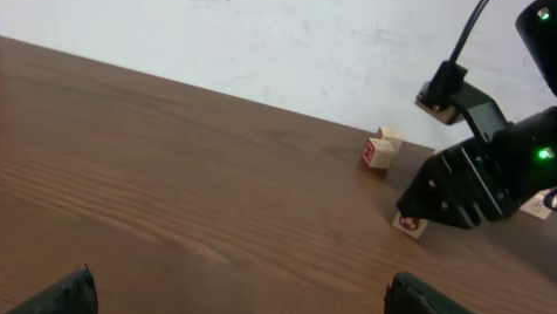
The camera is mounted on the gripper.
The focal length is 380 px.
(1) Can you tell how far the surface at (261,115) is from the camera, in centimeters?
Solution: 58.8 centimeters from the camera.
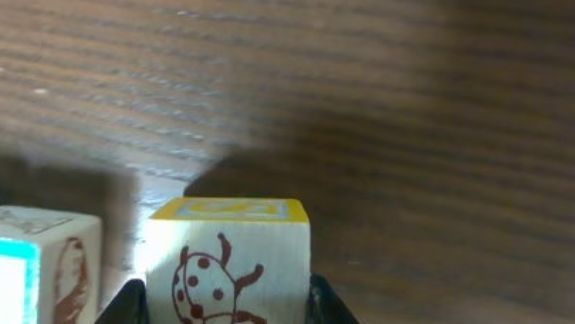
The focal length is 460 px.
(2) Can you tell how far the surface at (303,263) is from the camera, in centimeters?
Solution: 8.6 centimeters from the camera.
